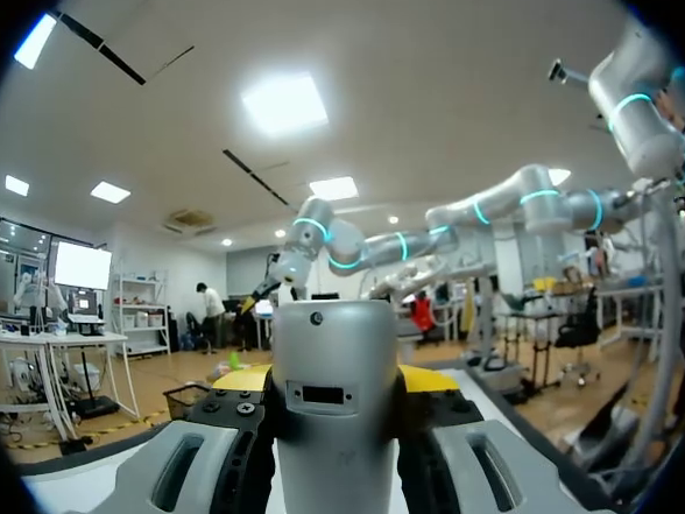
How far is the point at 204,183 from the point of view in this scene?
2.875m

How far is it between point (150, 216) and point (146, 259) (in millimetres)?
1000

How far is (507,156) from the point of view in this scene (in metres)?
2.591

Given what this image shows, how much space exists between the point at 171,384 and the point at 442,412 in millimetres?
3402

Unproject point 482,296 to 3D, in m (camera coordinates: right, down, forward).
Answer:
(1.334, 0.371, 2.059)

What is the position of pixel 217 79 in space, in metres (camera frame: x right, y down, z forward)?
(-0.973, -1.396, 1.377)

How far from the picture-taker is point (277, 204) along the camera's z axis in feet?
12.763

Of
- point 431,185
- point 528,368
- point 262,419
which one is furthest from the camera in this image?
point 431,185

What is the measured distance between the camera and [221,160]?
246.7 cm

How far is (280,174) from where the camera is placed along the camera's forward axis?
3.003 meters

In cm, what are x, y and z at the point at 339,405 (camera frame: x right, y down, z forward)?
(-0.1, 4.9, 7.1)

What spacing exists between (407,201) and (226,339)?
4652mm

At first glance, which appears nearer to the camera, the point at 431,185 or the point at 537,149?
the point at 537,149

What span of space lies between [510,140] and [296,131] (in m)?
2.516

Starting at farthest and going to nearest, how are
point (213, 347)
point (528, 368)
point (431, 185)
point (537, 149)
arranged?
1. point (213, 347)
2. point (431, 185)
3. point (537, 149)
4. point (528, 368)

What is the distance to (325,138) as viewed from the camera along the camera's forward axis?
2.391m

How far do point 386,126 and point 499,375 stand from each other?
2.534 metres

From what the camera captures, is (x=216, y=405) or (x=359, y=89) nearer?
(x=216, y=405)

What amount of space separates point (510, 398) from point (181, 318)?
18.738 ft

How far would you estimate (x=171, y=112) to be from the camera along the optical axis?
153.7cm

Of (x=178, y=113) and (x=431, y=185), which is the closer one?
(x=178, y=113)

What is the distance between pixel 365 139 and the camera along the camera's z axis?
8.044 ft

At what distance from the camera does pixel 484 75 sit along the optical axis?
1408mm
